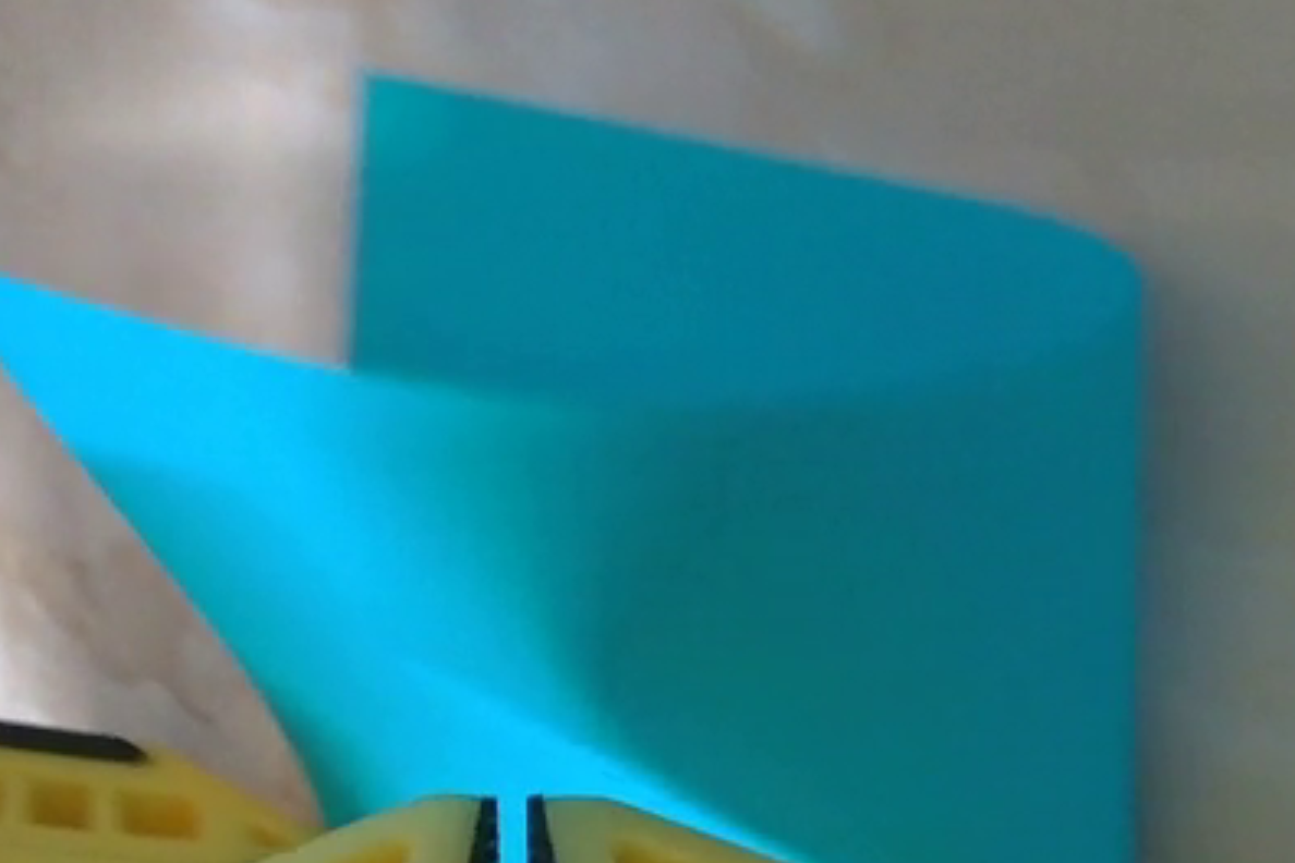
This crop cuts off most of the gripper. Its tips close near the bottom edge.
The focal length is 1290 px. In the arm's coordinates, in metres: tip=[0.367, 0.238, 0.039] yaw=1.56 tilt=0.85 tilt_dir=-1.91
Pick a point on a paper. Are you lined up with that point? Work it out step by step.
Paper: at (707, 501)
Where the gripper would land, going straight down: (733, 739)
Error right in the picture ≈ -0.003 m
Error up in the picture ≈ 0.020 m
Picture right, in the arm's axes = (cos(yaw), sin(yaw)) = (cos(1.56), sin(1.56)) = (0.011, 1.000)
Picture up, in the arm's axes = (-sin(yaw), cos(yaw)) = (-1.000, 0.011)
Move = error right · picture right + error up · picture up = -0.003 · (0.011, 1.000) + 0.020 · (-1.000, 0.011) = (-0.020, -0.003) m
New position = tip + move = (0.367, 0.238) + (-0.020, -0.003) = (0.347, 0.235) m
Distance to move = √((-0.020)² + (-0.003)²) = 0.02022 m
Lined up (within 0.02 m)? 0.02022 ≥ 0.02, so no
